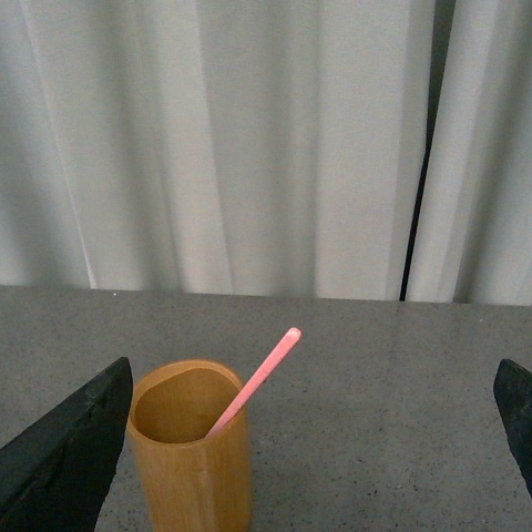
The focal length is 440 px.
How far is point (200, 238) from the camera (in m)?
0.607
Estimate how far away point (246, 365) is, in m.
0.518
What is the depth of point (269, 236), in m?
0.610
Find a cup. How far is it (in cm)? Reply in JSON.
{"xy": [195, 477], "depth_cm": 27.4}
